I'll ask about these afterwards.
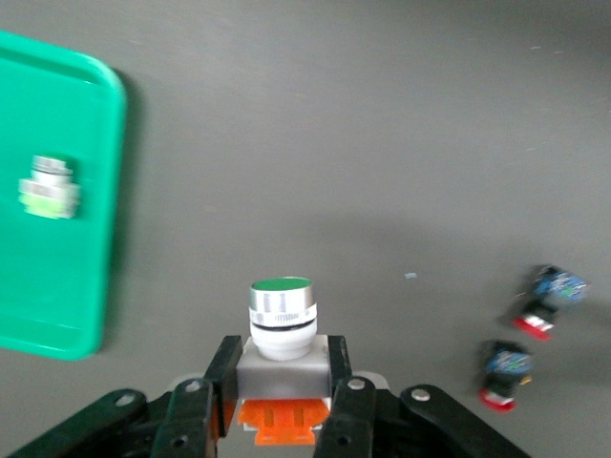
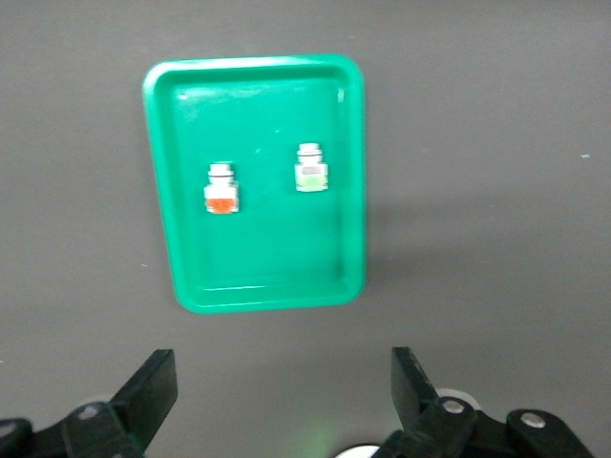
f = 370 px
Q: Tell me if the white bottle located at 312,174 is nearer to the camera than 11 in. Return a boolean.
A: False
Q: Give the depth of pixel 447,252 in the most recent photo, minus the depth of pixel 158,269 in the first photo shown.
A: 5.2 in.
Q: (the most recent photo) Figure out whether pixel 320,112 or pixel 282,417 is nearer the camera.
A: Pixel 320,112.
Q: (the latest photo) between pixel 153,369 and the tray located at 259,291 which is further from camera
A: The tray located at 259,291.
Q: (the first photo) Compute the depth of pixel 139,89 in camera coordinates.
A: 14.5 in.
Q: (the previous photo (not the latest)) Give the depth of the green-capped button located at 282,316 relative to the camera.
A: 5.8 in.
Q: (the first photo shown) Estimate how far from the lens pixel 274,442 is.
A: 5.8 in.
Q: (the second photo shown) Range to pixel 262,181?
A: 19.8 in.
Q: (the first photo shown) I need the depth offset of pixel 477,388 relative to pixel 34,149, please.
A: 2.9 in.
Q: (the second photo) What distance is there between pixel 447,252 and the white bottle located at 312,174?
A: 9.4 in.
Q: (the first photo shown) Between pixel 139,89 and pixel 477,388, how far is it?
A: 20.3 in.
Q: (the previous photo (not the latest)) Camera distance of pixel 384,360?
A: 17.6 in.
